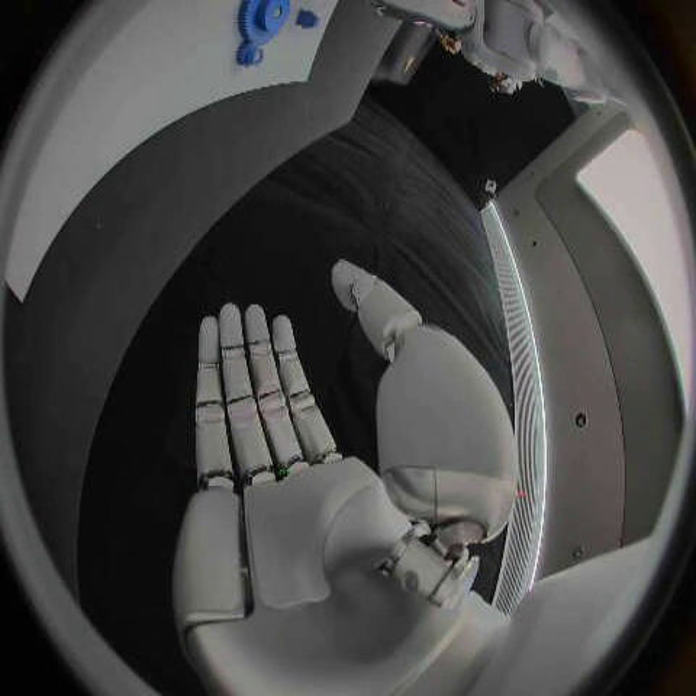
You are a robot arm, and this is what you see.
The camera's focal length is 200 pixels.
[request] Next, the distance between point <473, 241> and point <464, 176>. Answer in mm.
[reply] 1333
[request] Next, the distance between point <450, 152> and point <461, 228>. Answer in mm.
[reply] 1300
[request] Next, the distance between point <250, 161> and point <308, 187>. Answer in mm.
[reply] 581
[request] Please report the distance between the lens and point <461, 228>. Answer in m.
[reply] 1.382
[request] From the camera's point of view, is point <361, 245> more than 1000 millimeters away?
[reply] No
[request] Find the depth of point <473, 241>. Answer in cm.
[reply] 144.5
